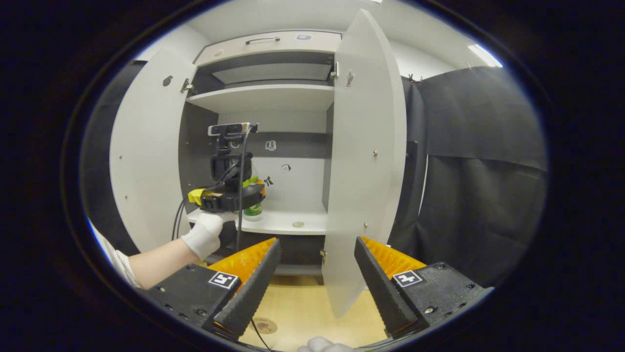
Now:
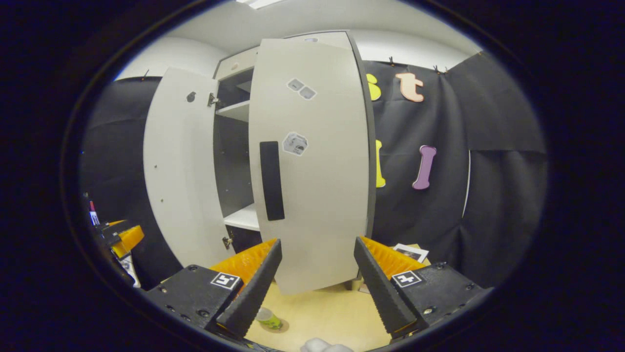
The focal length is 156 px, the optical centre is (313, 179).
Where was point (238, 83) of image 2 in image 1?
[215, 70]
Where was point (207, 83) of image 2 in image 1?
[187, 68]
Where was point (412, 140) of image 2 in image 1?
hidden
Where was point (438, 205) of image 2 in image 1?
hidden
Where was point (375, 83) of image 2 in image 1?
hidden
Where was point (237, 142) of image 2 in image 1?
[202, 133]
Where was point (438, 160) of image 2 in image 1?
hidden
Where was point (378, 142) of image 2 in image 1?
hidden
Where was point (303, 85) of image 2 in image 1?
moved
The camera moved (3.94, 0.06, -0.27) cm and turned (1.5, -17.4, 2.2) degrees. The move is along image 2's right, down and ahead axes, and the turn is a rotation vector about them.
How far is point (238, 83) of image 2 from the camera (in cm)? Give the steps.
Same point in image 1: (215, 70)
Lens distortion: too large to triangulate
Depth by eye ≈ 44.8 cm
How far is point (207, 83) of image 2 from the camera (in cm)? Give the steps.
Same point in image 1: (187, 68)
Lens distortion: too large to triangulate
Depth by eye ≈ 33.1 cm
